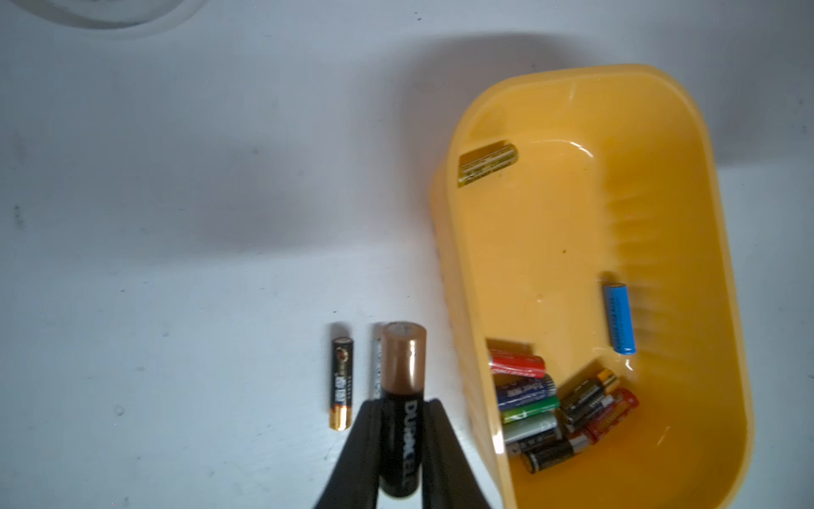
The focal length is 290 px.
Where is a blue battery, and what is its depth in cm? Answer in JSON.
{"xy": [617, 303], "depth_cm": 21.0}
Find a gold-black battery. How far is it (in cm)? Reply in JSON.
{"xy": [343, 343], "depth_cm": 17.3}
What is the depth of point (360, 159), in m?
0.188
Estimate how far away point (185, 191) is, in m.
0.167
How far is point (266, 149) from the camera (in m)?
0.176
